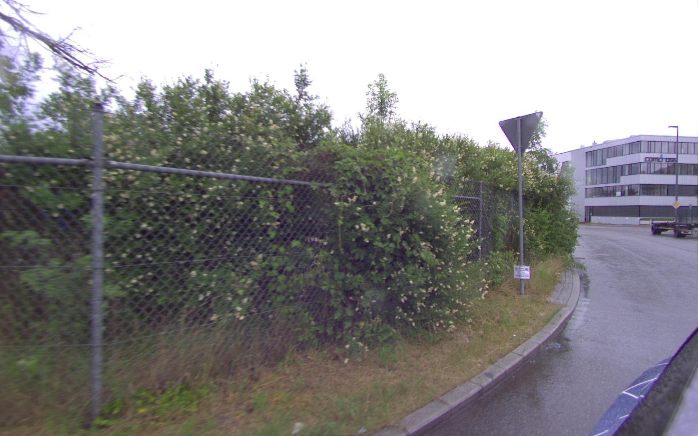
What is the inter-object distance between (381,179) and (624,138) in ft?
257

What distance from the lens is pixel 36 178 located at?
3120mm

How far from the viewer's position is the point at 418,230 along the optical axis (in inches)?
168

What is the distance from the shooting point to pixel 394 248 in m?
3.97

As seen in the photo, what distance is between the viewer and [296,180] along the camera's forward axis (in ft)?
12.6

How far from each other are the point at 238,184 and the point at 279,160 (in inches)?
19.9

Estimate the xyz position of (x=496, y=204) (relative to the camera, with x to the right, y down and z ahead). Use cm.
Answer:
(323, -19, 765)

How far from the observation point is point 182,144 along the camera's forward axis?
3.45 meters

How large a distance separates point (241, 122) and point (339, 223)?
5.06 feet

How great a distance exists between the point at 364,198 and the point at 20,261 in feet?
10.1

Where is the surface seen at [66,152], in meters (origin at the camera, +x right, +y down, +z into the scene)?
(-2.33, -0.50, 3.02)

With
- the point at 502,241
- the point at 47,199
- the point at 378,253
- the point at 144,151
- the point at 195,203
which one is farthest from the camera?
the point at 502,241

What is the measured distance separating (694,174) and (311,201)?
8260 cm

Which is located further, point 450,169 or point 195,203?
point 450,169

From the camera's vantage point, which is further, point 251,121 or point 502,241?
point 502,241

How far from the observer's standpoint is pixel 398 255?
4115mm

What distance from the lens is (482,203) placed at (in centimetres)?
671

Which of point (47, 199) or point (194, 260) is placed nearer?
point (47, 199)

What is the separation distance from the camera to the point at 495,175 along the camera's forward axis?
23.1 feet

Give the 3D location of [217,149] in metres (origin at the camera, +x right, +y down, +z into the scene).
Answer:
(-1.31, -0.64, 3.71)

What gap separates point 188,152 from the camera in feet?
11.6

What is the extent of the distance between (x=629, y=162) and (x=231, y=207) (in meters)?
79.1

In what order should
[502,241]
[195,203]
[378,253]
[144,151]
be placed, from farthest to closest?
1. [502,241]
2. [378,253]
3. [195,203]
4. [144,151]
